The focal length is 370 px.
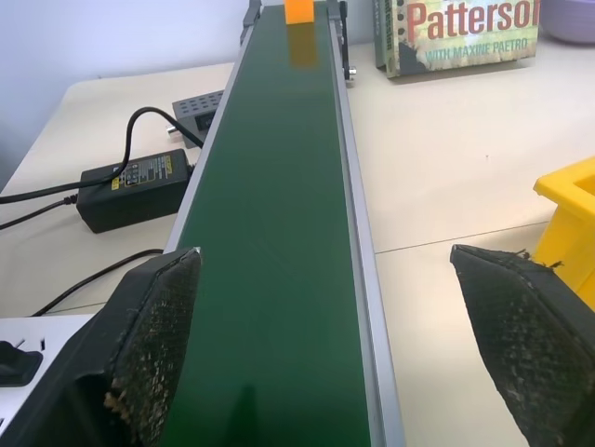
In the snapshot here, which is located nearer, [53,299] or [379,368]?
[379,368]

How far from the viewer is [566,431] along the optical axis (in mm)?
63

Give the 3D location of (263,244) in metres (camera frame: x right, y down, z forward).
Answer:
(-0.015, 0.009, 0.167)

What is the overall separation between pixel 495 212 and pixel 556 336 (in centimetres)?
23.4

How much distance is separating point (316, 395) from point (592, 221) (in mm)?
135

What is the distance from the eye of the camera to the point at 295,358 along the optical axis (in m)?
0.126

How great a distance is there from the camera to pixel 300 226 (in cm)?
17.3

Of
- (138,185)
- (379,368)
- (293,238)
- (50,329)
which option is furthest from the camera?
(138,185)

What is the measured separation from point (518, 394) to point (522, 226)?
221mm

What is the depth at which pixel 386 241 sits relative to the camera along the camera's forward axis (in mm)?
259

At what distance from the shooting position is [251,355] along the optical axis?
0.421ft

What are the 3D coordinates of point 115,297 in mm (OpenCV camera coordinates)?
(-34, 14, 69)

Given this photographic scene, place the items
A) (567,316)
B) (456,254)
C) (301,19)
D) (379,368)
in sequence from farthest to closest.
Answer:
(301,19), (379,368), (456,254), (567,316)

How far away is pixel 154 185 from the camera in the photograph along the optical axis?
0.291 meters

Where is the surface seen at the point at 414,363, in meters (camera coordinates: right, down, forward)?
(0.061, 0.073, 0.191)

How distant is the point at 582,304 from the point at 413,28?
42.2 centimetres

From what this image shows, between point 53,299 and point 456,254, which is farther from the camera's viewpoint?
point 53,299

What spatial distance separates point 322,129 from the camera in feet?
0.778

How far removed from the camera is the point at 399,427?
110mm

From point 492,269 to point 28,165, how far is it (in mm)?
463

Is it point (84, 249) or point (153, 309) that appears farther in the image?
point (84, 249)

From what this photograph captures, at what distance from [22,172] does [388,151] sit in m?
0.377

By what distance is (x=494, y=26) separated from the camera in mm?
411
